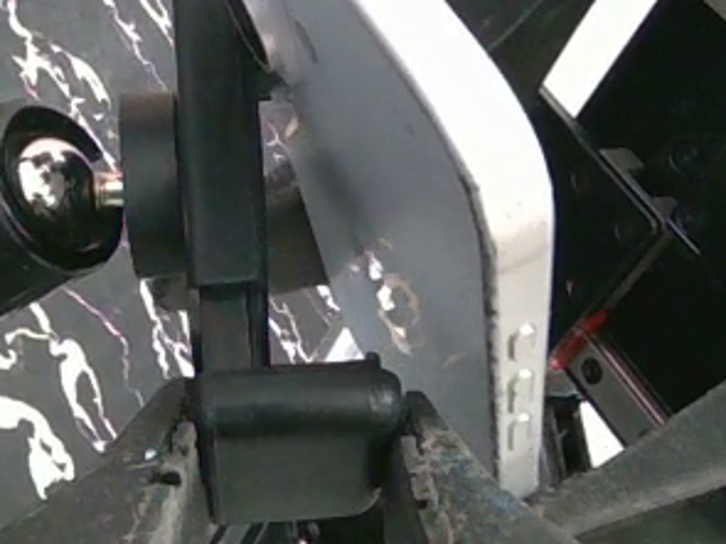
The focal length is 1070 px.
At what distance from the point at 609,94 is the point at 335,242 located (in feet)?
0.331

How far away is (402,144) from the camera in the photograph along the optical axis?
10.4 centimetres

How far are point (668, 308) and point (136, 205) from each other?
0.400 ft

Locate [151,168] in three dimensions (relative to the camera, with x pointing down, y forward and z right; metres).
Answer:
(-0.014, 0.142, -0.029)

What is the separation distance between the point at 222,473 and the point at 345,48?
0.171 feet

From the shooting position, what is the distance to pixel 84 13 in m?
0.520

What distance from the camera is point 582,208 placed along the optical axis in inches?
8.86

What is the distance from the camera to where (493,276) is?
0.322ft

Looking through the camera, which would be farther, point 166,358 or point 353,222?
point 166,358

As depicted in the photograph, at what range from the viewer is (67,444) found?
0.415 m

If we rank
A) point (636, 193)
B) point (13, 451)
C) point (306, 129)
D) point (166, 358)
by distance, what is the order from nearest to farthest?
point (306, 129), point (636, 193), point (13, 451), point (166, 358)

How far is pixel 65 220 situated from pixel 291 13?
0.050 m

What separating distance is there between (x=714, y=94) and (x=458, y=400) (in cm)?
11.4

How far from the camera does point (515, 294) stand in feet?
0.337

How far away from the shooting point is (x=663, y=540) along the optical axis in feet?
0.590

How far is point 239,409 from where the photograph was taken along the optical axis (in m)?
0.122

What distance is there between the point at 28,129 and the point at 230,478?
0.189 feet

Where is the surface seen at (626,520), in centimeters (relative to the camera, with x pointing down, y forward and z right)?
(4.0, 17.2, 4.2)

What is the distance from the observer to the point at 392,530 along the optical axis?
0.380 feet

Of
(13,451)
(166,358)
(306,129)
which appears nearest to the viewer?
(306,129)

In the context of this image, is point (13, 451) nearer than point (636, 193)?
No

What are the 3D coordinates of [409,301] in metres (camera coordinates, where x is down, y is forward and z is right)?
(0.004, 0.132, 0.006)
